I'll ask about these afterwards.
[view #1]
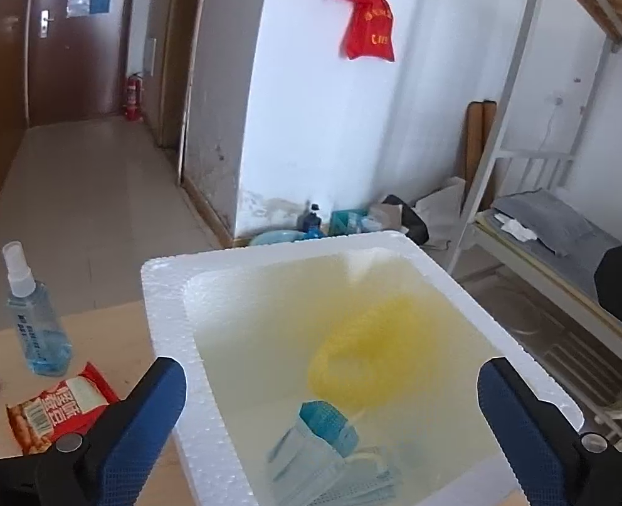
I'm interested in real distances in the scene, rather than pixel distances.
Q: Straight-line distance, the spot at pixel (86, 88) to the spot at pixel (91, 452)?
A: 3.96 m
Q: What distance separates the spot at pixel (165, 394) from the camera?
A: 0.09 m
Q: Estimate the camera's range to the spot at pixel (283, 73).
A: 1.37 m
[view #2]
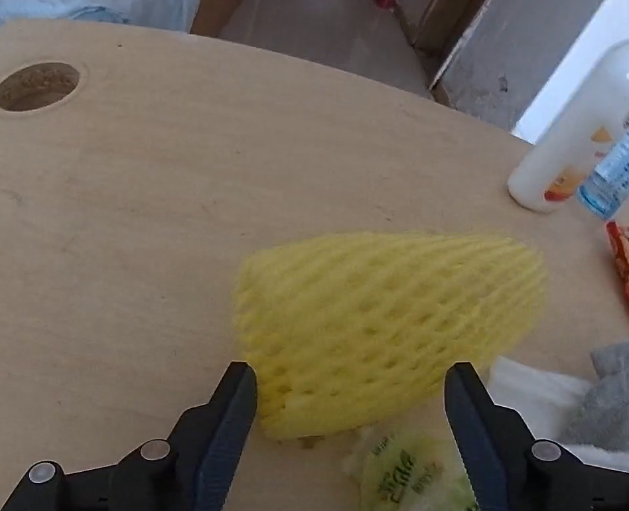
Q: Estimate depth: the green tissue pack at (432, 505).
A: 0.10 m
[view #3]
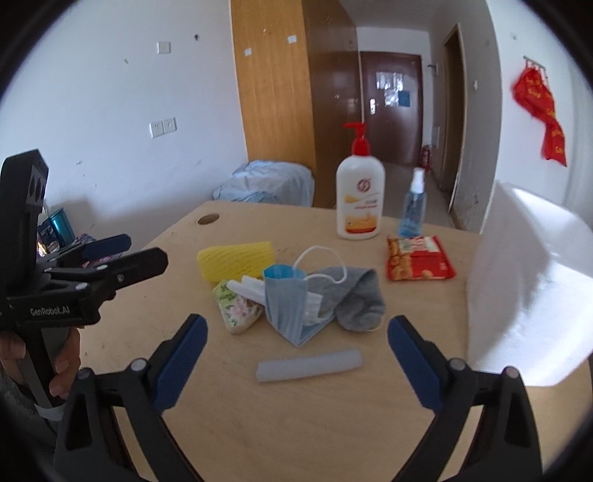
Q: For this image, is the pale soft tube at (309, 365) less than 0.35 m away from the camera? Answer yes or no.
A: yes
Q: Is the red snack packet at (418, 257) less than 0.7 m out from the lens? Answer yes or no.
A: yes
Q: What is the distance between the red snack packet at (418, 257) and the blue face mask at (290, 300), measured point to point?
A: 0.21 m
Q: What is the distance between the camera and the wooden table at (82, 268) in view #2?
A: 0.14 m
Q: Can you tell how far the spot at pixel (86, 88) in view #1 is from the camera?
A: 3.00 m
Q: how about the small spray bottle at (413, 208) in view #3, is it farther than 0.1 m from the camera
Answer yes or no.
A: yes
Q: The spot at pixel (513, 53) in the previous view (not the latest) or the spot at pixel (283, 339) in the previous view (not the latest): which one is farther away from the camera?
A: the spot at pixel (513, 53) in the previous view (not the latest)
